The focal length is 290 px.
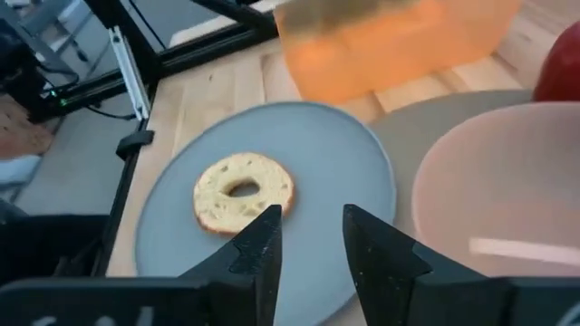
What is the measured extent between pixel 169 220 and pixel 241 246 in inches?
10.51

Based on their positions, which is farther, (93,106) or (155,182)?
(93,106)

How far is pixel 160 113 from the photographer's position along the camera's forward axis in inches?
18.28

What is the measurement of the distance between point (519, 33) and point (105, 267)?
1.770 ft

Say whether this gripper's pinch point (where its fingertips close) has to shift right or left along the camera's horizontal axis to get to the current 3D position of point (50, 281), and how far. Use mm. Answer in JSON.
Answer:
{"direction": "left", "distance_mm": 39}

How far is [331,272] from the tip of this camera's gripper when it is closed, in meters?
0.141

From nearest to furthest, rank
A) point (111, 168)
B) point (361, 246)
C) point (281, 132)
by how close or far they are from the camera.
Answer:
point (361, 246) → point (281, 132) → point (111, 168)

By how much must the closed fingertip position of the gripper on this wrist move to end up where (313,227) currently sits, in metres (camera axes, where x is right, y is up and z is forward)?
(0.012, -0.038, 0.151)

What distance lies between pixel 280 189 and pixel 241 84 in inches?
9.20

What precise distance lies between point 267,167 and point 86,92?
0.467m

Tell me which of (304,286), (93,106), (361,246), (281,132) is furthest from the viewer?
(93,106)

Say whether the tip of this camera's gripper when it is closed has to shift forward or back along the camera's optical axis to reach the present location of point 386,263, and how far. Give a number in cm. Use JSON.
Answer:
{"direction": "back", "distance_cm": 3.9}

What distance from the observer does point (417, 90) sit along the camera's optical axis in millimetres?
335

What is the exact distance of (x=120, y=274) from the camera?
29.5 cm

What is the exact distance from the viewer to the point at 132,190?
37.0 centimetres

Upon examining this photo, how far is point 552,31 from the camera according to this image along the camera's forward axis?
1.089ft

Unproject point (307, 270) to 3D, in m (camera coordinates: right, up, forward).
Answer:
(0.016, -0.086, 0.238)

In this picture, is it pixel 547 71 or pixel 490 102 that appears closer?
pixel 547 71

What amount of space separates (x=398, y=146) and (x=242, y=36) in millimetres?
358

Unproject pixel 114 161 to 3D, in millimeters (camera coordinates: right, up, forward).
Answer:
(-261, 4, 439)

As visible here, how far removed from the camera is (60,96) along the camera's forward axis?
1.864 ft

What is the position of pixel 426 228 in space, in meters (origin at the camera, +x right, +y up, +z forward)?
(0.095, -0.044, 0.199)

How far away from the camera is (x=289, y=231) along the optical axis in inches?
10.41

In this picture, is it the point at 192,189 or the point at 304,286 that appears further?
the point at 192,189

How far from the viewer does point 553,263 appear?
7.74 inches

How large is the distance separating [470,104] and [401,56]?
0.089 meters

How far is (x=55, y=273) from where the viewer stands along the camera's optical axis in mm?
280
